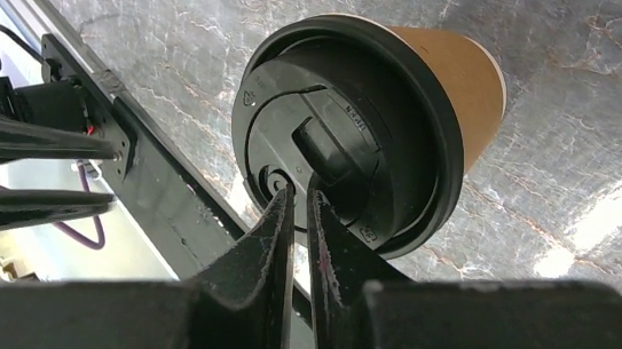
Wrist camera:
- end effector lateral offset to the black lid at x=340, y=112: right by 1.1 centimetres
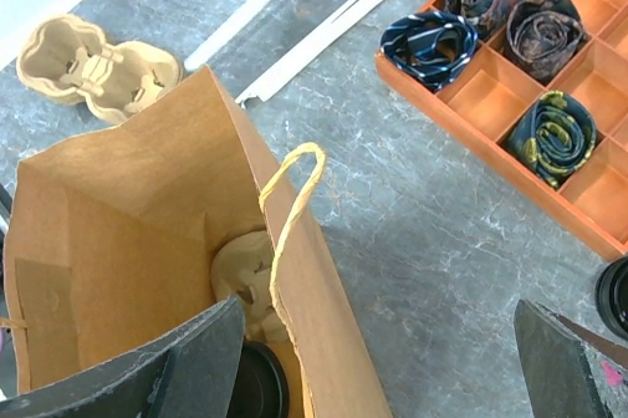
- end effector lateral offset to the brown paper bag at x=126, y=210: left by 19.0 centimetres
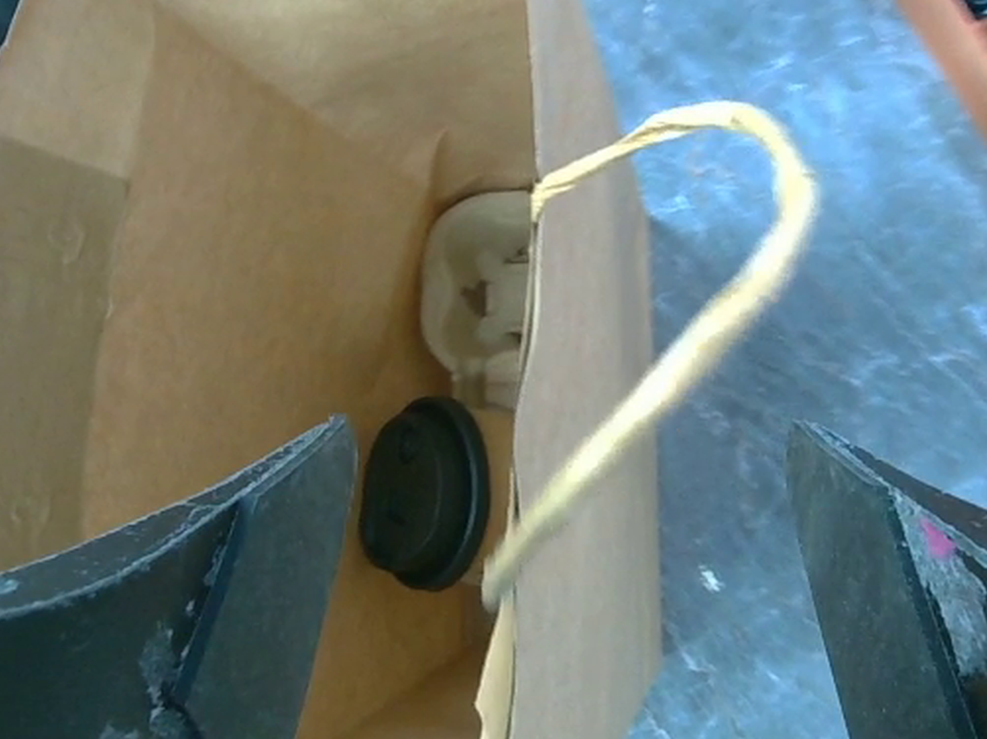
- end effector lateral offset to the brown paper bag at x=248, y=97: left by 11.1 centimetres
